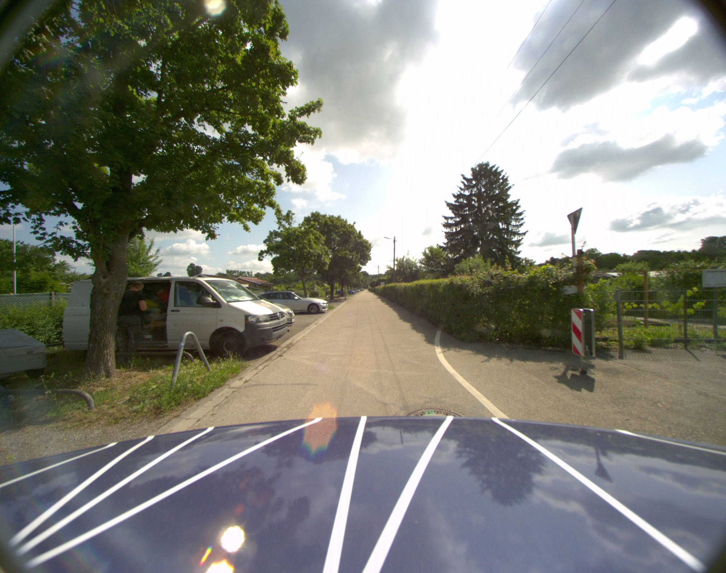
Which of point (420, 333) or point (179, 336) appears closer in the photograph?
point (179, 336)

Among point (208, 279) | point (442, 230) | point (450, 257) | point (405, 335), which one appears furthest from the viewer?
point (450, 257)

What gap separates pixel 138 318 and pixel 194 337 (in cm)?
109

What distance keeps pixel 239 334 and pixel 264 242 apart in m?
13.0

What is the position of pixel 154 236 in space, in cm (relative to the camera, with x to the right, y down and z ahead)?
(-394, -100, 479)

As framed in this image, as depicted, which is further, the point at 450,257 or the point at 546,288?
the point at 450,257

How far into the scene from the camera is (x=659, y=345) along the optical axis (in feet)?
18.1

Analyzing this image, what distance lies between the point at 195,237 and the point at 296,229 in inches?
499

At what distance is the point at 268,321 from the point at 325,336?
2.97 metres

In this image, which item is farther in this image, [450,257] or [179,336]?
[450,257]

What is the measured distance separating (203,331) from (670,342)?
32.9ft

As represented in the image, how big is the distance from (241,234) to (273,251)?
8599 millimetres

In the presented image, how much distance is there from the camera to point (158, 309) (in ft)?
21.3

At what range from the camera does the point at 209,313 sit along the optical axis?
552cm

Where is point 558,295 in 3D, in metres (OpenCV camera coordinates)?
(4.41, 0.15, 5.80)

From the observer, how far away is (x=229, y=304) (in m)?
6.10

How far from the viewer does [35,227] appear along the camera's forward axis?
3.13m

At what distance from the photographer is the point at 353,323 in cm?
1151

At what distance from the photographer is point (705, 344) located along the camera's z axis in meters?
6.17

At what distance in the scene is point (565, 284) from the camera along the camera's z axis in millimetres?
5749

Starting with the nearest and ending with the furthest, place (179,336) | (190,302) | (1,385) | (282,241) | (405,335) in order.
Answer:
1. (1,385)
2. (179,336)
3. (190,302)
4. (405,335)
5. (282,241)

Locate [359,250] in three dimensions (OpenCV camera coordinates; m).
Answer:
(-0.59, -4.85, 32.17)

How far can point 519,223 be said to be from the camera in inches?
1235
